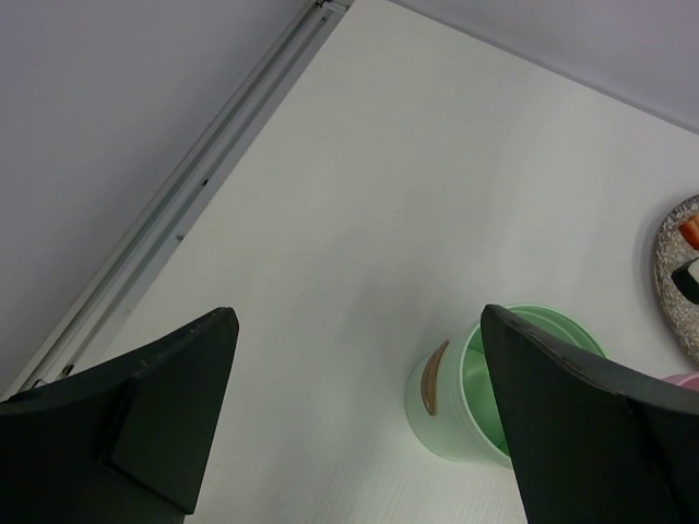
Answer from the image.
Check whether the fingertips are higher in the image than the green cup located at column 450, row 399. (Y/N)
Y.
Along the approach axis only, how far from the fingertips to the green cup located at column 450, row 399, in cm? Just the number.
3.0
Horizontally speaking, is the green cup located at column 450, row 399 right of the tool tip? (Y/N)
Y.
